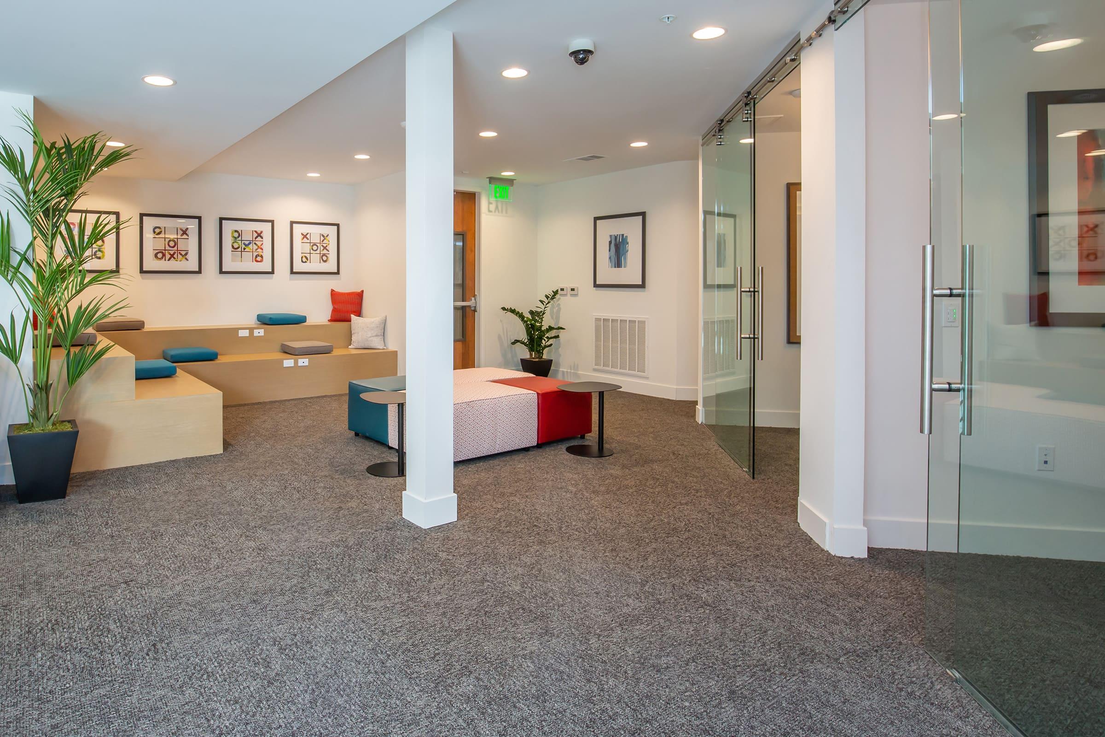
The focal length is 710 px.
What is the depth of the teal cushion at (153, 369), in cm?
564.3
